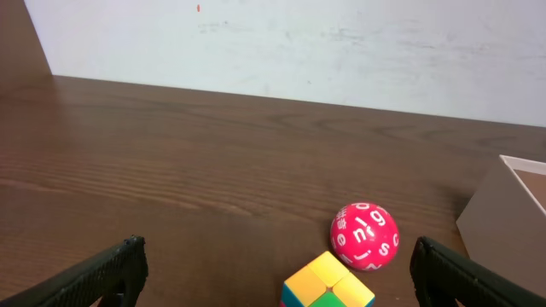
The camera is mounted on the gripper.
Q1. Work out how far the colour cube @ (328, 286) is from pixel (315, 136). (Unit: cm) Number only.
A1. 31.3

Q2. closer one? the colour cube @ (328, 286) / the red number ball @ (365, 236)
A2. colour cube

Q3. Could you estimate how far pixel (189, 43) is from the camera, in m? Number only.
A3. 0.567

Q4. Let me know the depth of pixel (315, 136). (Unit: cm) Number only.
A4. 49.1

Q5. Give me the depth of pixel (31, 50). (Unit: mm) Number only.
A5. 576

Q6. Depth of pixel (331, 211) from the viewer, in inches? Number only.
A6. 13.5

